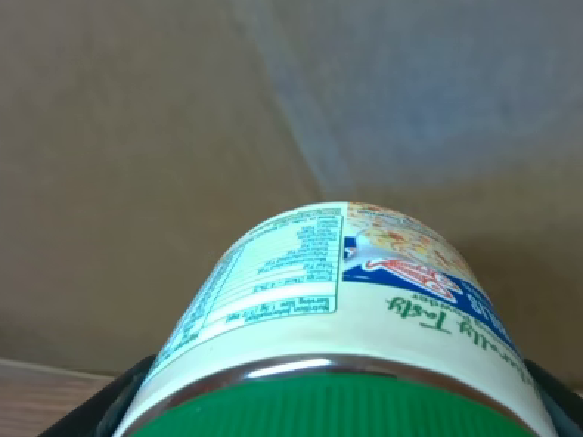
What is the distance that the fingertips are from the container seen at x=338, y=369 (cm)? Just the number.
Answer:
3.5
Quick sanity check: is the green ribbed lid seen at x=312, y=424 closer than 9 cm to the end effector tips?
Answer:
yes
